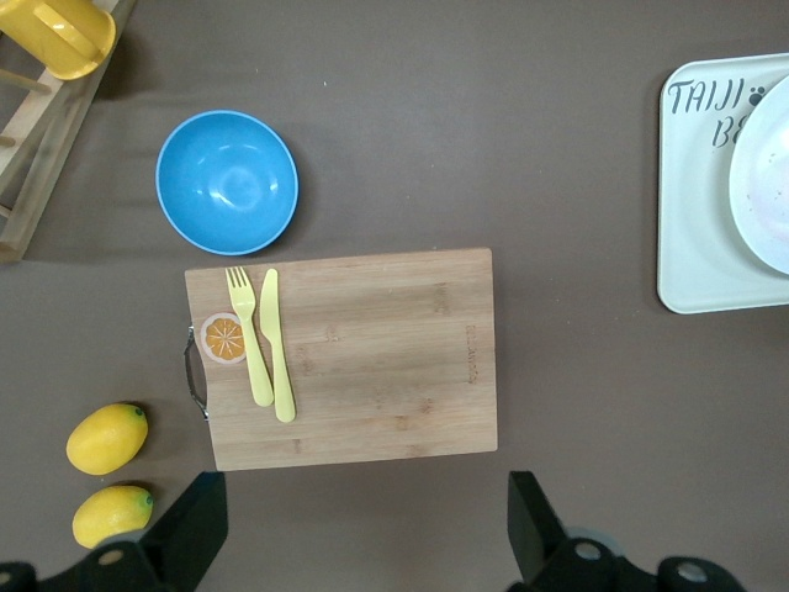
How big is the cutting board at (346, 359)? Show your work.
Actual size ≈ 32.3 cm
Edge pixels: (204, 370), (494, 349)
Size in the image = √((494 - 204)² + (370 - 349)²) = 291 px
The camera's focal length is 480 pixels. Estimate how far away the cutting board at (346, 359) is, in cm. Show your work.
Depth = focal length × actual size / size in the image = 480 × 32.3 / 291 = 53.3 cm
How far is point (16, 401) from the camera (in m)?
0.54
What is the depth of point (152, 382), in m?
0.54
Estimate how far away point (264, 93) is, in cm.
48.8
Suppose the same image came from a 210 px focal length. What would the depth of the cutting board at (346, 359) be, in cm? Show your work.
Depth = focal length × actual size / size in the image = 210 × 32.3 / 291 = 23.3 cm
